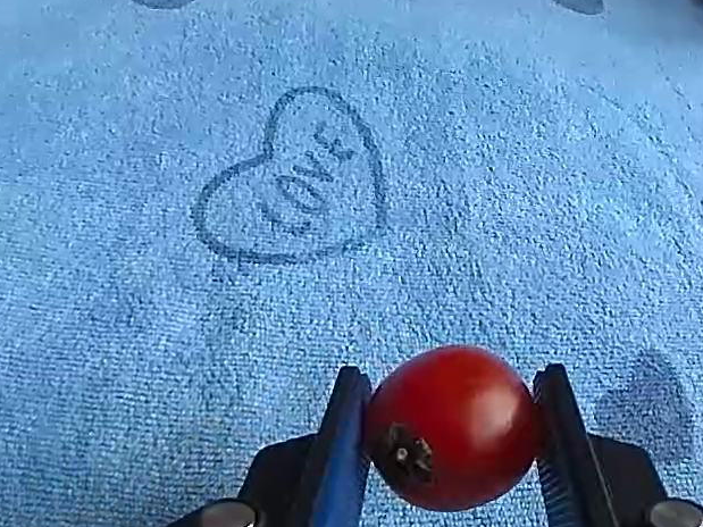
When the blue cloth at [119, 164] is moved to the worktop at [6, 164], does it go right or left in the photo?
left
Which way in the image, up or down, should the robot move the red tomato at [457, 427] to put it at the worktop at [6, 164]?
up
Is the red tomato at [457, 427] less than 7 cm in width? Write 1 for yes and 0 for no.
1
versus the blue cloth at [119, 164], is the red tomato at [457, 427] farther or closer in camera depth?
closer
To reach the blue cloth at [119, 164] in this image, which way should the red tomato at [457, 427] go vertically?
up
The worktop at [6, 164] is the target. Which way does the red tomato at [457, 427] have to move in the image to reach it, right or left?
left
